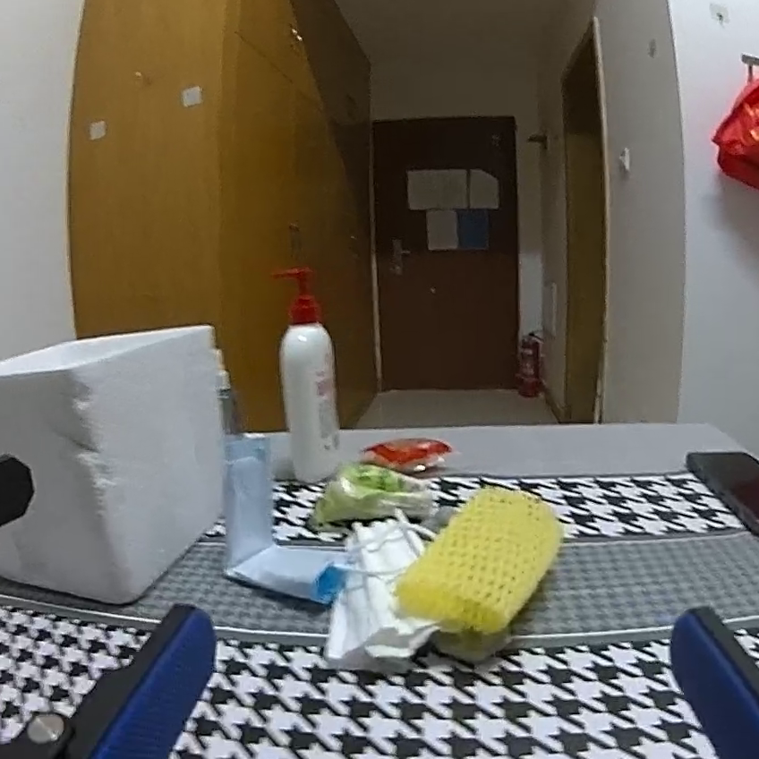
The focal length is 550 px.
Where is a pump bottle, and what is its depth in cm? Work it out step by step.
Position in the image: (308, 396)
Edge pixels: (299, 269), (316, 482)
Size in the image = sqrt((316 - 299)**2 + (482 - 269)**2) = 214 px
Real size ~ 20.2 cm
Distance = focal length * real size / size in the image = 550 * 20.2 / 214 = 51.9 cm
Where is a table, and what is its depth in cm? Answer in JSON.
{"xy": [530, 730], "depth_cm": 22.6}
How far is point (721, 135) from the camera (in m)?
1.08
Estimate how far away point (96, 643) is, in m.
0.28
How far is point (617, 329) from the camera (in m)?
1.98
